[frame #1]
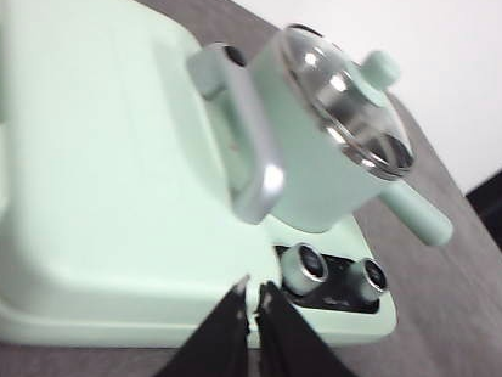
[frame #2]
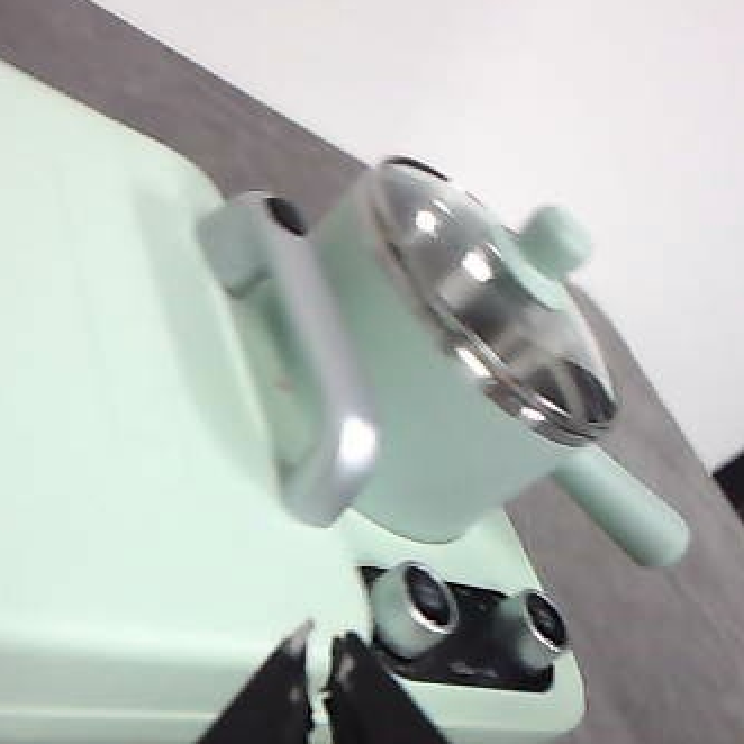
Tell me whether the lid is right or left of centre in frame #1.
Right.

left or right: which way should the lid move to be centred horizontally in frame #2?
Left.

